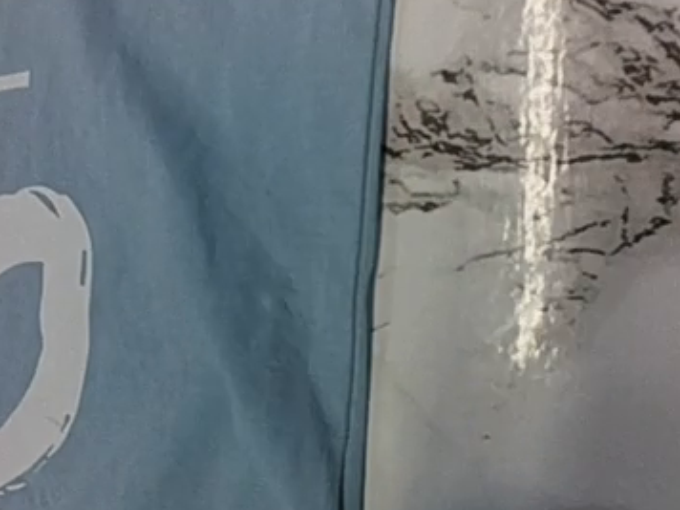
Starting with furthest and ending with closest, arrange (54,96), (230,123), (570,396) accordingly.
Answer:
1. (54,96)
2. (230,123)
3. (570,396)

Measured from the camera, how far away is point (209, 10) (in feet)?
0.478

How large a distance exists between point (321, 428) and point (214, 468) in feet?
0.101

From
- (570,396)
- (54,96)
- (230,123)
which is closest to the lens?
(570,396)

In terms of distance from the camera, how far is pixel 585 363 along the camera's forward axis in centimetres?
11.9

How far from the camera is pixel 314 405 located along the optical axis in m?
0.139

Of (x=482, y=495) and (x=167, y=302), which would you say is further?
(x=167, y=302)

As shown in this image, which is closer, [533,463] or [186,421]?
[533,463]

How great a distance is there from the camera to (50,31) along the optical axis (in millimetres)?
165

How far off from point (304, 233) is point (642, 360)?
0.240ft

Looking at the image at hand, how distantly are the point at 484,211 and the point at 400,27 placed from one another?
0.042 m

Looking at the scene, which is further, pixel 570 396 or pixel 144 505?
pixel 144 505

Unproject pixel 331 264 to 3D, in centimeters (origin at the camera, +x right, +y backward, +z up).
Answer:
(-0.2, -13.7, -0.2)

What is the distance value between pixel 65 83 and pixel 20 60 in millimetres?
23

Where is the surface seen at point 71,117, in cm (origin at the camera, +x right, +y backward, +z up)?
(-7.0, -16.2, 3.7)

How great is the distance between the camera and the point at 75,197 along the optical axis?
0.532ft

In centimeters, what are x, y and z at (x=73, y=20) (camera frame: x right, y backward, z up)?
(-7.2, -16.2, 6.4)

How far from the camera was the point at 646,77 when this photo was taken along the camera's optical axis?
0.371 feet

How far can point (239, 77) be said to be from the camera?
0.143 metres

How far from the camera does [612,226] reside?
11.7 centimetres

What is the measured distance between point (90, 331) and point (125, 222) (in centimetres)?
3.1

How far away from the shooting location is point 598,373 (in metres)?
0.118

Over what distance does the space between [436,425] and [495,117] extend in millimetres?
63
